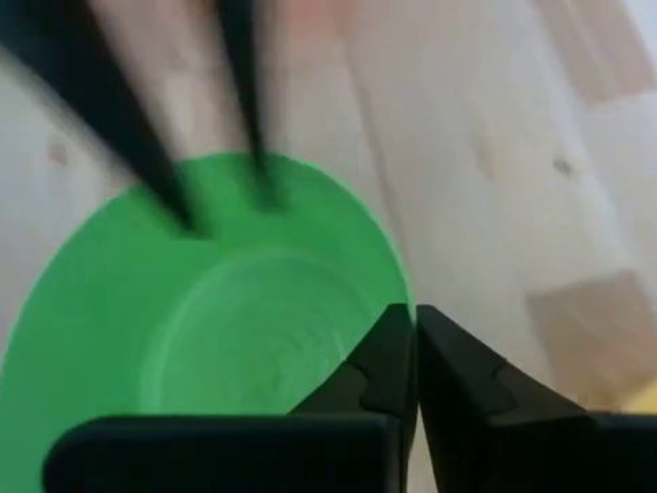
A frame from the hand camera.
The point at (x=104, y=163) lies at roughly 22 centimetres from the camera.
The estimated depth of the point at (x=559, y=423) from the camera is 4 centimetres.
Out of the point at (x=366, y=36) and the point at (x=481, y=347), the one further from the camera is the point at (x=366, y=36).
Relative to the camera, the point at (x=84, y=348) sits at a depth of 15 centimetres.
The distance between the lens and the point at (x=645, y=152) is 17 centimetres.
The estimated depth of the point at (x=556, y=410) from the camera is 6 centimetres.
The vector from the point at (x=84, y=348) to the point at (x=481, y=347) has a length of 13 centimetres.
